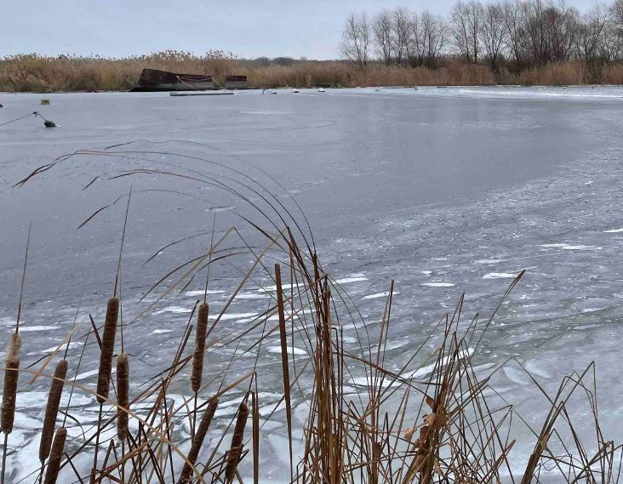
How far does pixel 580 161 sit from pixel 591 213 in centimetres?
226

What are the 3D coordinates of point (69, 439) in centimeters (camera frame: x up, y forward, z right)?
(-48, 176, -59)

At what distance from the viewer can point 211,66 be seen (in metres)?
26.5

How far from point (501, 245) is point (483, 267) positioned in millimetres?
419

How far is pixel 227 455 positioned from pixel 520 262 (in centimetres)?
246

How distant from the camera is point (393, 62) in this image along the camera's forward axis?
4491cm

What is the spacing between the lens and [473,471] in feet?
3.79

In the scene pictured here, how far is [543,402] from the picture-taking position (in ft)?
6.36

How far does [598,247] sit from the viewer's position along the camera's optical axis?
11.2 feet

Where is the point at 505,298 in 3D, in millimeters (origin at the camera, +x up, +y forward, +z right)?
(-214, 2734, 729)

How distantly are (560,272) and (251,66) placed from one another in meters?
26.3

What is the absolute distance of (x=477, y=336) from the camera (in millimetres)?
2422

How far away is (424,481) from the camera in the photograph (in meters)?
1.04

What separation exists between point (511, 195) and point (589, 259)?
5.48 ft

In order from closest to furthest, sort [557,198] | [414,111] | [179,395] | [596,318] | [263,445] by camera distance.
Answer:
[263,445] → [179,395] → [596,318] → [557,198] → [414,111]

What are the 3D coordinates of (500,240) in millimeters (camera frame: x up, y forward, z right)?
(9, 3676, 950)

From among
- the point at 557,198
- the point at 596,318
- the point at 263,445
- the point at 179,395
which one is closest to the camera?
the point at 263,445

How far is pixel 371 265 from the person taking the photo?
3268mm

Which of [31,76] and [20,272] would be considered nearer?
[20,272]

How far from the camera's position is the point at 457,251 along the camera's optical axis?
349 cm

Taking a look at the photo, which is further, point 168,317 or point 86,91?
point 86,91

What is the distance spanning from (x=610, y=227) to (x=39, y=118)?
1071 centimetres

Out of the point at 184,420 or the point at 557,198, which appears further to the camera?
the point at 557,198
